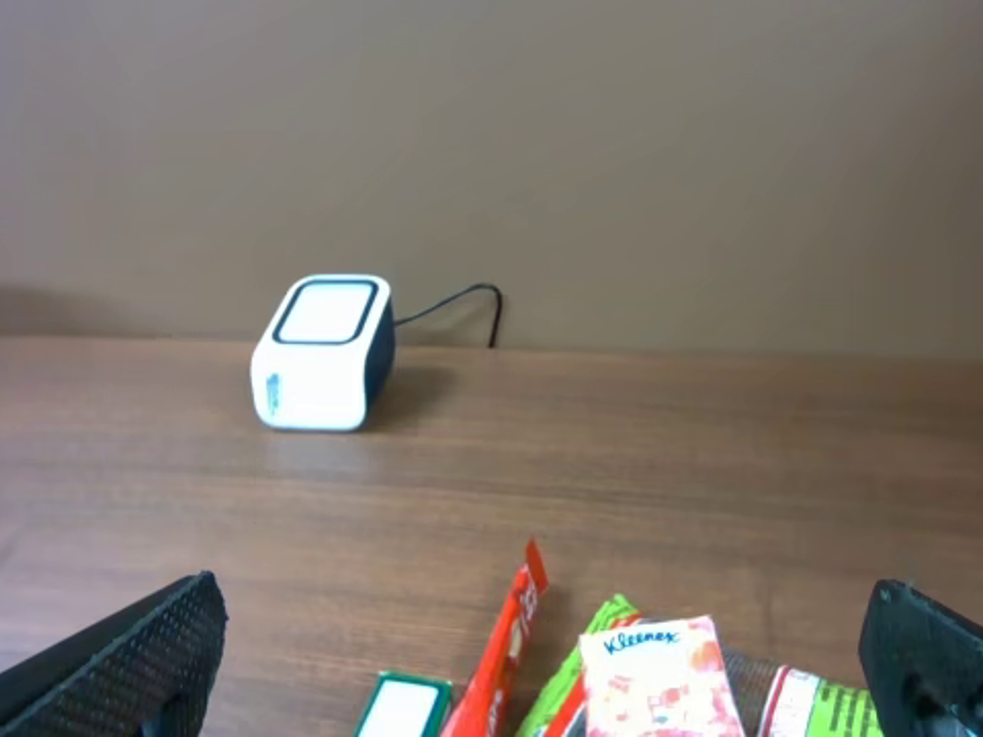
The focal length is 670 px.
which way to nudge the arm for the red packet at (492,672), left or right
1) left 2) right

1

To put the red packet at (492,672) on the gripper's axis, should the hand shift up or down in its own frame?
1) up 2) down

2

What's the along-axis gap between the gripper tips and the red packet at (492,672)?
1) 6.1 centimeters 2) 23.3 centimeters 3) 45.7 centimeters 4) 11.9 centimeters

4

